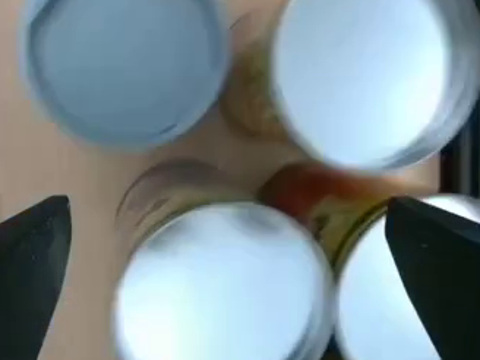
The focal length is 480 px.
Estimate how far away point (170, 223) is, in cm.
15.5
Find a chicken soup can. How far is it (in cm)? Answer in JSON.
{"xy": [221, 318], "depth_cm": 15.8}
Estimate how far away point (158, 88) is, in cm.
15.9
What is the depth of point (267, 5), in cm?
24.7
